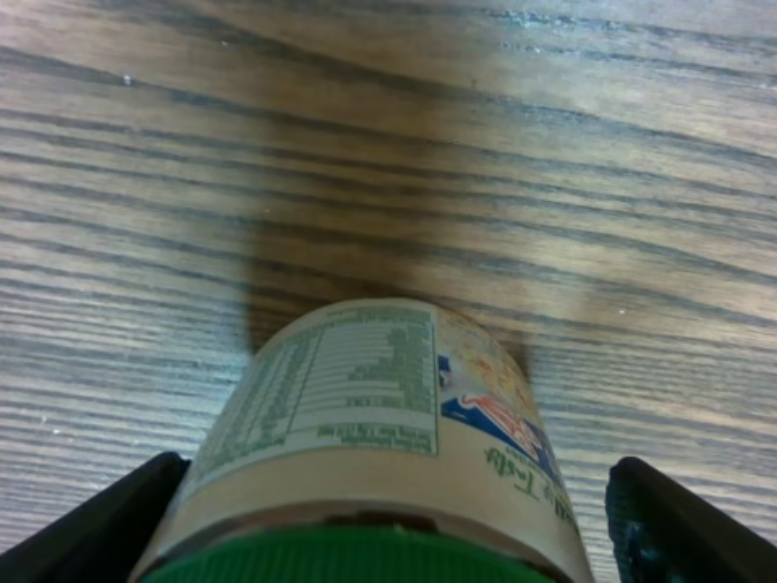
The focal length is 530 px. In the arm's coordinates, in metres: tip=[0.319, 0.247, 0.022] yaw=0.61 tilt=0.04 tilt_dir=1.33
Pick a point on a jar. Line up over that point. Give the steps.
Jar: at (371, 423)
Where the gripper would land: (411, 391)
Offset right in the image ≈ -0.005 m
Offset up in the image ≈ 0.024 m (measured parallel to the ground, though from here the point appears below the landing spot)
Image right, in the arm's axes = (cos(yaw), sin(yaw)) = (cos(0.61), sin(0.61)) = (0.820, 0.573)
Image up, in the arm's axes = (-sin(yaw), cos(yaw)) = (-0.573, 0.820)
Move = offset right * image right + offset up * image up = -0.005 * (0.820, 0.573) + 0.024 * (-0.573, 0.820) = (-0.018, 0.017) m
New position = tip + move = (0.319, 0.247) + (-0.018, 0.017) = (0.301, 0.264) m
Length of the move = sqrt((-0.018)^2 + 0.017^2) = 0.025 m
Lined up already (within 0.02 m)? 0.025 >= 0.02, so no
